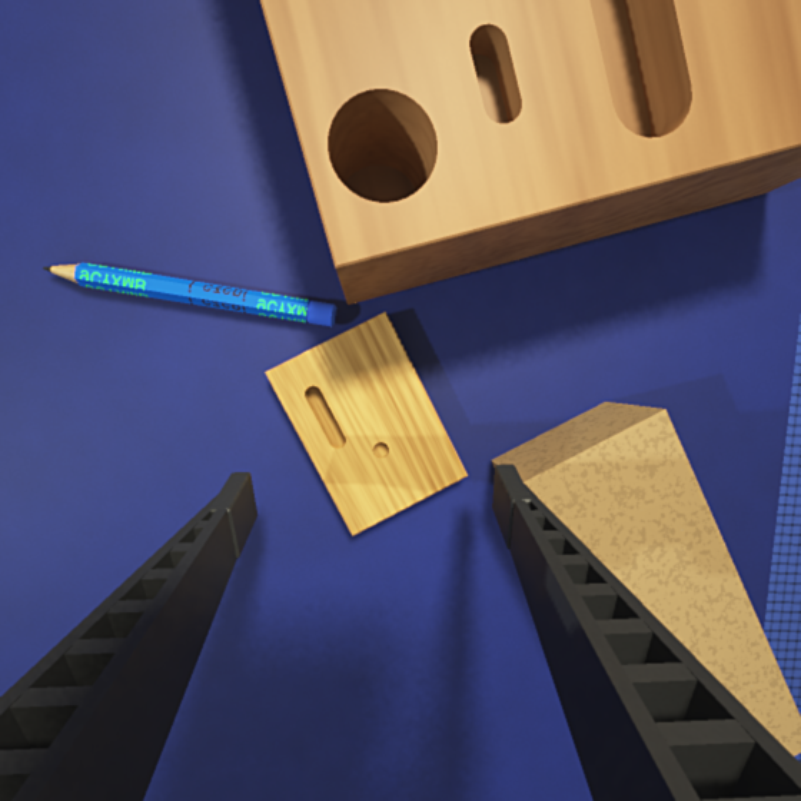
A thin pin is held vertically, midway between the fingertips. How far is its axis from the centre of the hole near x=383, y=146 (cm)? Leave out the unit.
8.1
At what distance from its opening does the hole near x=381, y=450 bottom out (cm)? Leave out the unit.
0.3
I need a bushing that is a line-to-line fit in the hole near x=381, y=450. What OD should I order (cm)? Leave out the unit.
0.5
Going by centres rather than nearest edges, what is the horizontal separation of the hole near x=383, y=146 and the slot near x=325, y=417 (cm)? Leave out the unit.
6.5
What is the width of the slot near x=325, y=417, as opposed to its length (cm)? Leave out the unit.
0.5
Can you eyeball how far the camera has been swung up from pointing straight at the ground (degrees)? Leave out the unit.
5
